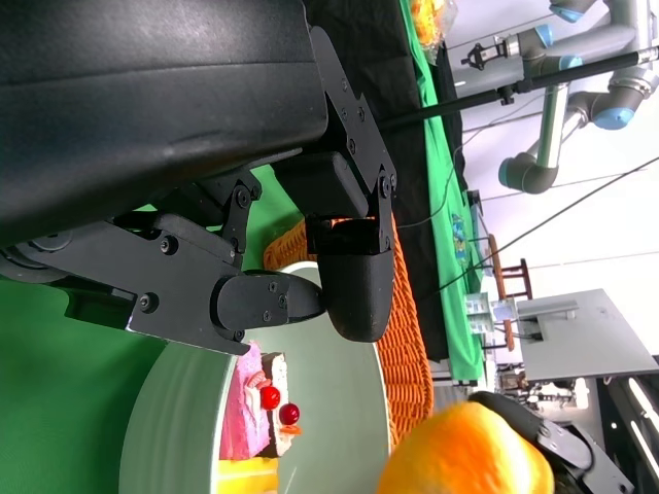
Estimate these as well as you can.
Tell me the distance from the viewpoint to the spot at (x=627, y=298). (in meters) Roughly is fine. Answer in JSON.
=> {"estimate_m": 1.91}
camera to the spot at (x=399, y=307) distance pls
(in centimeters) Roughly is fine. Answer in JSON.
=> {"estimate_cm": 50}
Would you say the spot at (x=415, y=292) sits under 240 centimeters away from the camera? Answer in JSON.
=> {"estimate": true}
